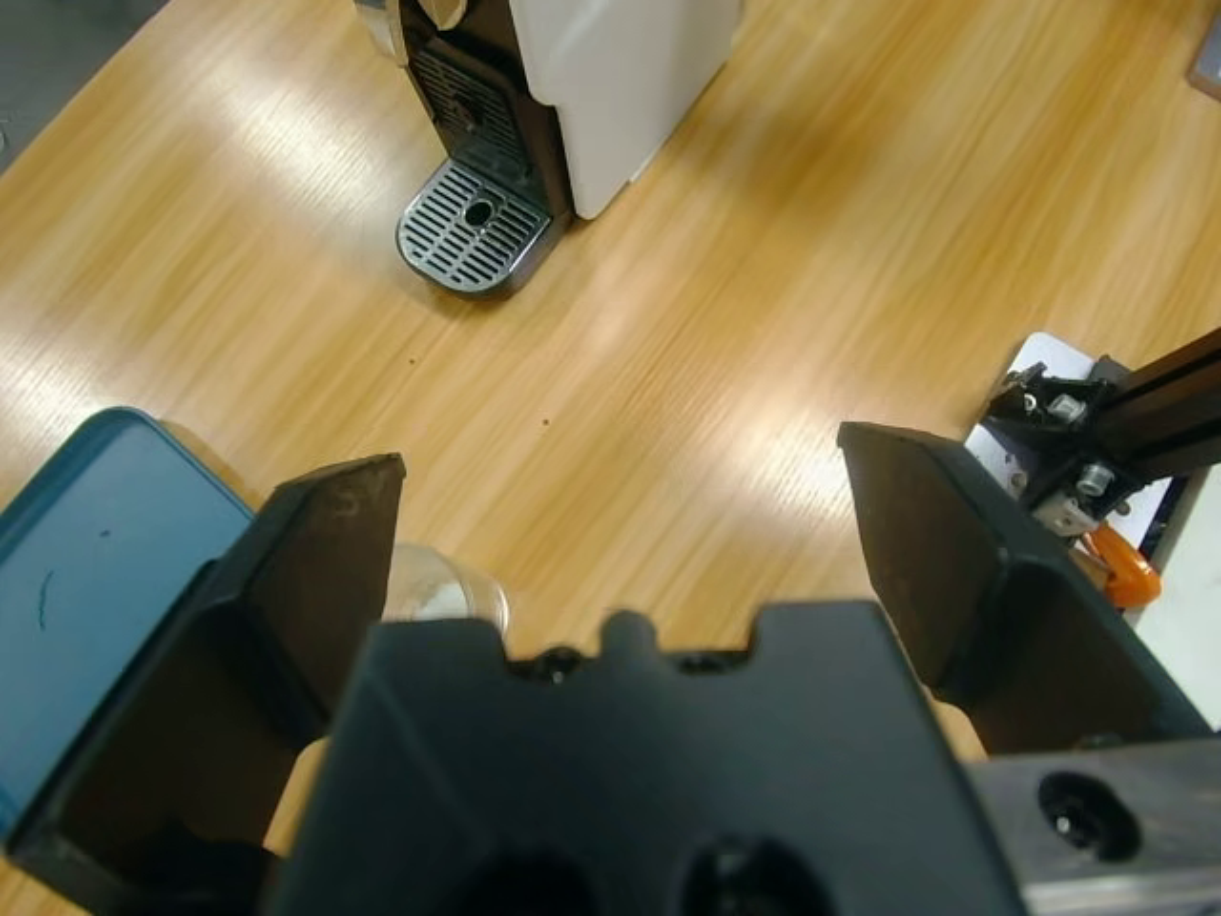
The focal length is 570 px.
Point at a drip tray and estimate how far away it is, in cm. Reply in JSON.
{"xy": [472, 237], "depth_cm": 35.1}
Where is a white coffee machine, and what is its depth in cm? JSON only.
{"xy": [554, 100], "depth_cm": 27.2}
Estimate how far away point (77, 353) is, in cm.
37.3
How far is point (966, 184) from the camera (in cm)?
37.2
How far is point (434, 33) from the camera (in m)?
0.252
